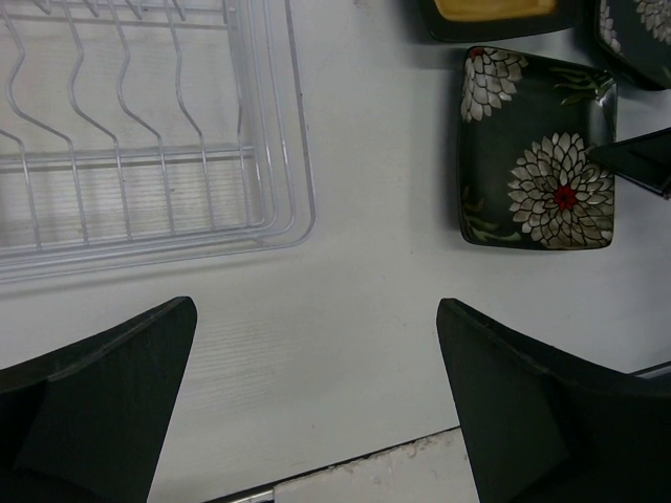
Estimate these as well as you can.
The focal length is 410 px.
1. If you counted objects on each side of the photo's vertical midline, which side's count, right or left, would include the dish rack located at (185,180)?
left
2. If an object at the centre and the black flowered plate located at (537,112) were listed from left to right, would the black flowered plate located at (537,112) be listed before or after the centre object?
after
